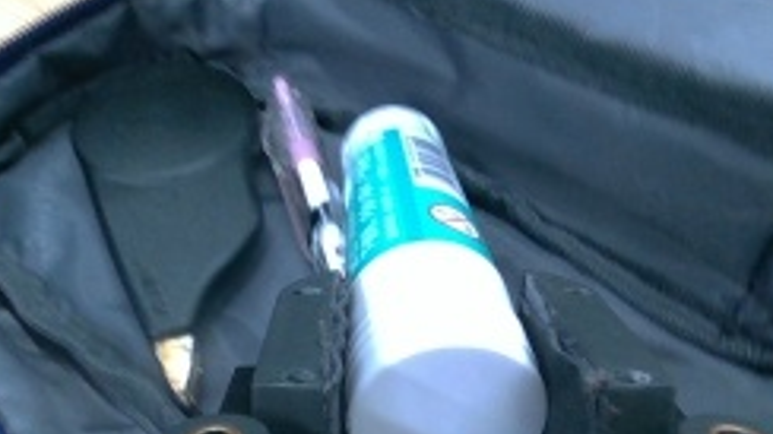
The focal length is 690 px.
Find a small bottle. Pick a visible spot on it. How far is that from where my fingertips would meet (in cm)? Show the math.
Where the fingertips would meet: at (429, 328), depth ~ 11.2 cm
Small bottle: at (445, 378), depth ~ 8.4 cm
Forward = object depth - fingertip depth = 8.4 - 11.2 = -2.8 cm
Right of the fingertips ~ 0.0 cm
Down from the fingertips ~ 0.4 cm
Distance = sqrt(forward**2 + right**2 + down**2) = sqrt((-2.8)**2 + 0.0**2 + 0.4**2) = 2.8 cm
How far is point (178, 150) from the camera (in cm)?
17.5
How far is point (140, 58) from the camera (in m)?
0.20
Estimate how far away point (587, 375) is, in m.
0.07
